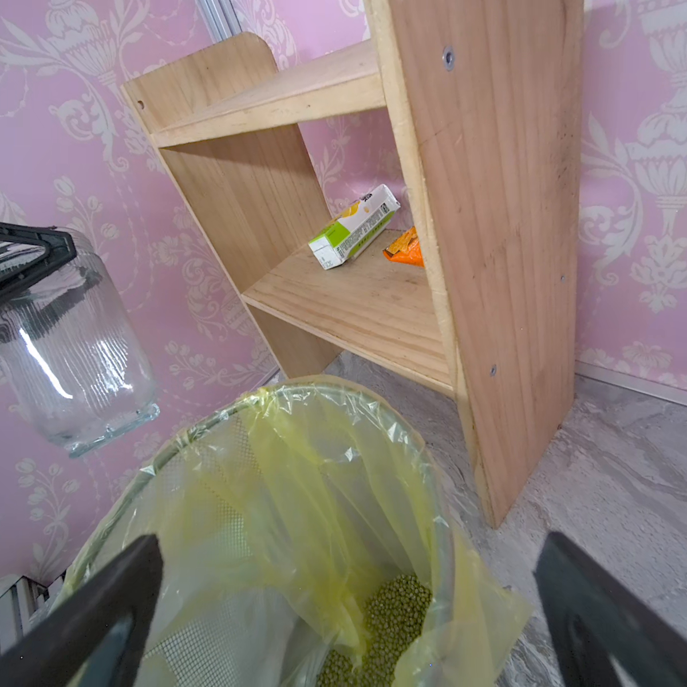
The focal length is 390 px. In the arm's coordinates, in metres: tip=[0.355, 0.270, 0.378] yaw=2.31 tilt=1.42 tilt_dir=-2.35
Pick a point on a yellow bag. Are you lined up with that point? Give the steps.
Yellow bag: pixel (299, 476)
Spot straight below the gripper: (421, 680)
Gap right in the image ≈ -0.093 m
Gap up in the image ≈ 0.151 m
Image right, in the arm's axes = (cos(yaw), sin(yaw)) = (cos(2.31), sin(2.31)) = (-0.674, 0.739)
Image up, in the arm's axes = (-sin(yaw), cos(yaw)) = (-0.739, -0.674)
Move = gap right * image right + gap up * image up = -0.093 * (-0.674, 0.739) + 0.151 * (-0.739, -0.674) = (-0.049, -0.171) m
New position = tip + move = (0.355, 0.270) + (-0.049, -0.171) = (0.306, 0.099) m
Length of the move = sqrt((-0.049)^2 + (-0.171)^2) = 0.178 m
Lined up (within 0.02 m)? 0.178 >= 0.02, so no
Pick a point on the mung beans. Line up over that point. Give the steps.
Mung beans: pixel (393, 608)
Spot straight below the gripper: (421, 680)
Gap right in the image ≈ -0.059 m
Gap up in the image ≈ 0.120 m
Image right, in the arm's axes = (cos(yaw), sin(yaw)) = (cos(2.31), sin(2.31)) = (-0.674, 0.739)
Image up, in the arm's axes = (-sin(yaw), cos(yaw)) = (-0.739, -0.674)
Move = gap right * image right + gap up * image up = -0.059 * (-0.674, 0.739) + 0.120 * (-0.739, -0.674) = (-0.049, -0.124) m
New position = tip + move = (0.355, 0.270) + (-0.049, -0.124) = (0.306, 0.146) m
Length of the move = sqrt((-0.049)^2 + (-0.124)^2) = 0.133 m
Already lined up (within 0.02 m)? 0.133 >= 0.02, so no
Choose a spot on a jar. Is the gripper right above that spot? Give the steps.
Jar: pixel (72, 350)
Spot straight below the gripper: (421, 680)
Gap right in the image ≈ -0.190 m
Gap up in the image ≈ 0.153 m
Image right, in the arm's axes = (cos(yaw), sin(yaw)) = (cos(2.31), sin(2.31)) = (-0.674, 0.739)
Image up, in the arm's axes = (-sin(yaw), cos(yaw)) = (-0.739, -0.674)
Move = gap right * image right + gap up * image up = -0.190 * (-0.674, 0.739) + 0.153 * (-0.739, -0.674) = (0.015, -0.244) m
New position = tip + move = (0.355, 0.270) + (0.015, -0.244) = (0.370, 0.026) m
Length of the move = sqrt(0.015^2 + (-0.244)^2) = 0.244 m
Lined up (within 0.02 m)? 0.244 >= 0.02, so no
